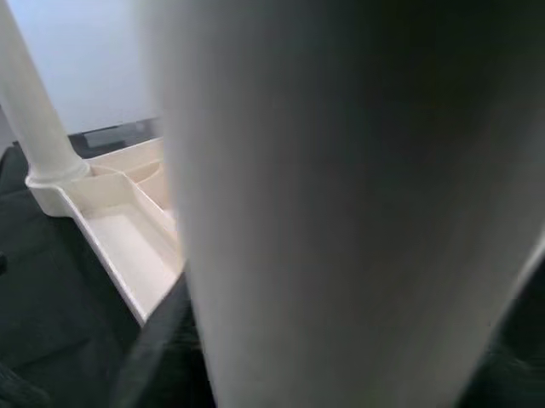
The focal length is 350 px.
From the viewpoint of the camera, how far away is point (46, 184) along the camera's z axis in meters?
0.343

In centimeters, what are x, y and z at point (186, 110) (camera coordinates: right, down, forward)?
(-1.2, -1.2, 4.8)

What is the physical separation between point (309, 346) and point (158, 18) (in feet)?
0.175

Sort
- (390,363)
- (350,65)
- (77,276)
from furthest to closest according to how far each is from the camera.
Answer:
(77,276)
(390,363)
(350,65)

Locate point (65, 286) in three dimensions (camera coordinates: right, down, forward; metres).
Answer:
(-0.161, 0.068, 0.268)

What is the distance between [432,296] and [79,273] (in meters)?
0.296

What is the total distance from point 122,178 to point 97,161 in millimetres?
40

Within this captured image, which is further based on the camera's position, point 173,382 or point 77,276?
point 77,276

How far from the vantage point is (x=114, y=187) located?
14.16 inches

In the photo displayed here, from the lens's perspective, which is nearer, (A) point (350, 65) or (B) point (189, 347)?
(A) point (350, 65)

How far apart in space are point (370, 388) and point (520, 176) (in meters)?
0.043

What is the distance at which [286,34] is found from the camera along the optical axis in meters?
0.039

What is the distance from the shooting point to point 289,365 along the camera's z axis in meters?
0.060

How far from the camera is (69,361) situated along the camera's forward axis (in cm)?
21.3

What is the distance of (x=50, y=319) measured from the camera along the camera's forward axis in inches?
9.50

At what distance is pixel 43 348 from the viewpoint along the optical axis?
8.72 inches

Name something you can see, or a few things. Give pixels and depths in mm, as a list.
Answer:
- big blurry white column [341, 205]: 45 mm

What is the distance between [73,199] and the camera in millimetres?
346
